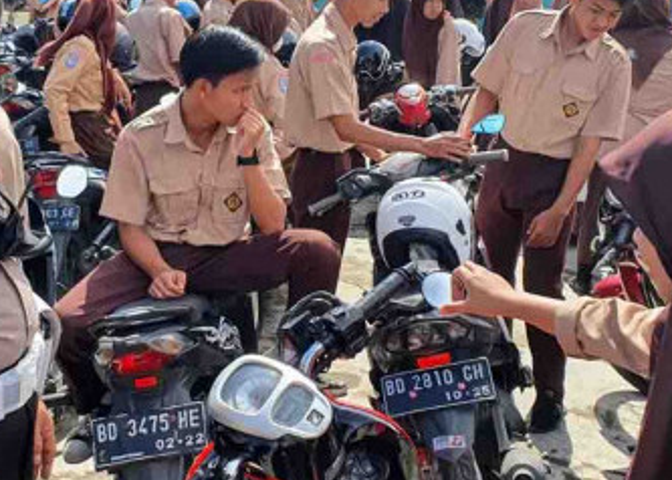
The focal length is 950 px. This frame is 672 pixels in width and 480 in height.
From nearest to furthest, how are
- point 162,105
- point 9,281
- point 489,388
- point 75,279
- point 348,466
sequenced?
point 9,281, point 348,466, point 489,388, point 162,105, point 75,279

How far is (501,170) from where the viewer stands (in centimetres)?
407

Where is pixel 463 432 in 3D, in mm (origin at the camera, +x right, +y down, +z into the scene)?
(349, 533, 2669)

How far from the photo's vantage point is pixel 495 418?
2849 millimetres

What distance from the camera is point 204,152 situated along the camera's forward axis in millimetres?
3341

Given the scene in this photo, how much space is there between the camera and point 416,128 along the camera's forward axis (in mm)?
4433

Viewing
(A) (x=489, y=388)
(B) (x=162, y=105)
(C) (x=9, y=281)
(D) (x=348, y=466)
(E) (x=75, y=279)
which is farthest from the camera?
(E) (x=75, y=279)

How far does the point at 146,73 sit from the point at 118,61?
0.43 m

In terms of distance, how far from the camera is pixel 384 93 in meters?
6.03

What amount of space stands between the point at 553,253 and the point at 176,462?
1.93 meters

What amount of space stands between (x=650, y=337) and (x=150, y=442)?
4.73 ft

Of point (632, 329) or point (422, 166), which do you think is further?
point (422, 166)

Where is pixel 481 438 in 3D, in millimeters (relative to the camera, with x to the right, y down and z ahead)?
(426, 586, 2853)

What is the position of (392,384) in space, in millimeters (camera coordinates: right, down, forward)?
(158, 409, 2724)

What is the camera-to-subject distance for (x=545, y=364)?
3981mm

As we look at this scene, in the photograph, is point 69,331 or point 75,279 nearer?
point 69,331

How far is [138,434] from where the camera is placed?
8.59 feet

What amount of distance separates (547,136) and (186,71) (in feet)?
5.03

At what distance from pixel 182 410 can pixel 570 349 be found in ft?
3.79

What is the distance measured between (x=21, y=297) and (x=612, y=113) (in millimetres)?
2813

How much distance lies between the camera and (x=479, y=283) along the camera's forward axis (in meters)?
2.05

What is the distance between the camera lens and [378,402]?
2.85m

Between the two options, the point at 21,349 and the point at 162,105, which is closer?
the point at 21,349
